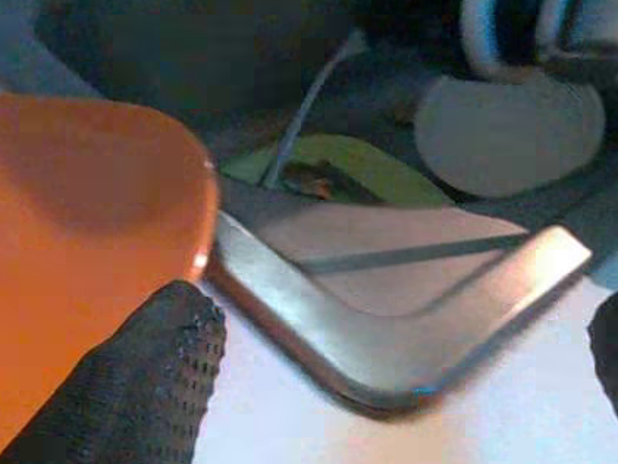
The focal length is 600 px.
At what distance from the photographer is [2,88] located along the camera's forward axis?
0.952 ft

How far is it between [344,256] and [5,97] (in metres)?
0.14

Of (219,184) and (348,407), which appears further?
(219,184)

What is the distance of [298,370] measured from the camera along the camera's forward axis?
0.16 meters

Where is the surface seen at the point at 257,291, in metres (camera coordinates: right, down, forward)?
(-0.015, 0.018, 0.175)

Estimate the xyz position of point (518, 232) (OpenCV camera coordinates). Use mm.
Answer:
(73, 0, 203)

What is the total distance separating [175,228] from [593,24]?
0.19 m

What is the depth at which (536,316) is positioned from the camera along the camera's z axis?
0.588 ft

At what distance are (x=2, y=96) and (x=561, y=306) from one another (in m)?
0.21

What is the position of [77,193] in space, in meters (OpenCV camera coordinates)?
(-0.075, -0.012, 0.199)

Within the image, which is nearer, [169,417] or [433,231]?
[169,417]

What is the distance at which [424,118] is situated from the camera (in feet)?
1.82

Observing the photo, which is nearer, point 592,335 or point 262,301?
point 592,335

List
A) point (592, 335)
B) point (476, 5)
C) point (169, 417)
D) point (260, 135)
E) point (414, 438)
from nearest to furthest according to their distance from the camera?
point (169, 417), point (592, 335), point (414, 438), point (476, 5), point (260, 135)

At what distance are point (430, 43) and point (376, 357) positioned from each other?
0.20 metres

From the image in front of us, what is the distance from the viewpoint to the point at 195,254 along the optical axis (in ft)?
0.58

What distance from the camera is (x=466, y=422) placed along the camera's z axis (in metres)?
0.15

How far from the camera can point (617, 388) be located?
0.09m

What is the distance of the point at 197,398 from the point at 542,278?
136 millimetres

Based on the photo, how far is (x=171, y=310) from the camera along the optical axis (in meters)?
0.09

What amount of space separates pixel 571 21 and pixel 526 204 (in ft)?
0.29

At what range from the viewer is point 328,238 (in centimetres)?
19.9

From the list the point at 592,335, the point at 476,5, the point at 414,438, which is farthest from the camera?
the point at 476,5
